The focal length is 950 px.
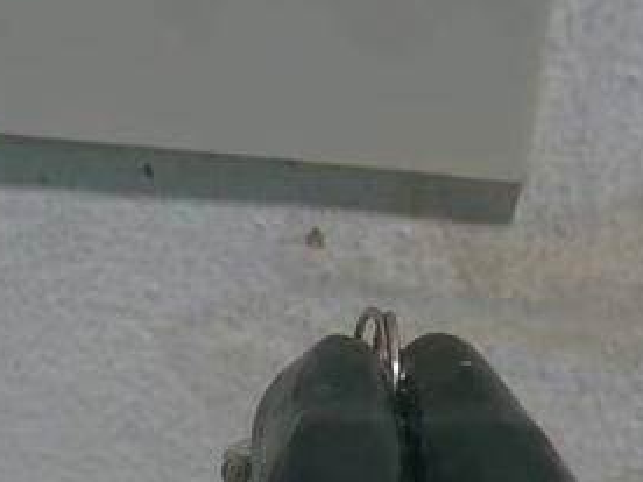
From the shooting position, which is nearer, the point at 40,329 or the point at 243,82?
the point at 243,82

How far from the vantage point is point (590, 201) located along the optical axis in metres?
0.15

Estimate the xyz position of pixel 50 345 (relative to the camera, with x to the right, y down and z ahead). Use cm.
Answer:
(-5.4, 2.1, 18.4)

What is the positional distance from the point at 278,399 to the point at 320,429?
13 mm

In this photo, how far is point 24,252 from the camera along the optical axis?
17.7 cm

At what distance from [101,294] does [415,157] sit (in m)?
0.07

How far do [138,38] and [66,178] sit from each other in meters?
0.03

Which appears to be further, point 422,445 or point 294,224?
point 294,224

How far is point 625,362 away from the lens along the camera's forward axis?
15.6 cm

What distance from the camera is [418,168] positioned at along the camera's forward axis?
5.91 inches

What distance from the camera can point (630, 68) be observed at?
137 mm

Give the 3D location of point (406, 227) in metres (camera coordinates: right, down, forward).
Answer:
(0.014, -0.002, 0.155)

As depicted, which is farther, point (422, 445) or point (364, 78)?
point (364, 78)

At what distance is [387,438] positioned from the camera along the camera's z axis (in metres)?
0.07

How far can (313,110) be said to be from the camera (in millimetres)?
149

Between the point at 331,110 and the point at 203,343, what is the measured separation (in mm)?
53

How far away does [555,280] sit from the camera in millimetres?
153
